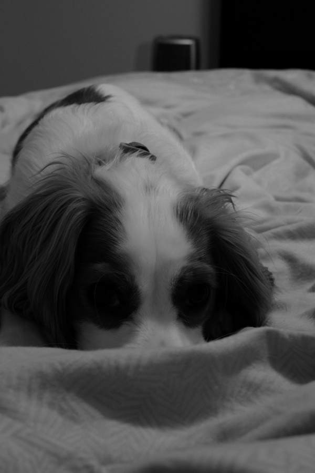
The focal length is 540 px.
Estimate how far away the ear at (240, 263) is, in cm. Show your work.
Endpoints: (218, 188), (230, 334)
True size ≈ 12.6 cm
Apparent size = √((230 - 218)² + (334 - 188)²) = 146 px
Distance from the camera = focal length × true size / apparent size = 540 × 12.6 / 146 = 46.6 cm
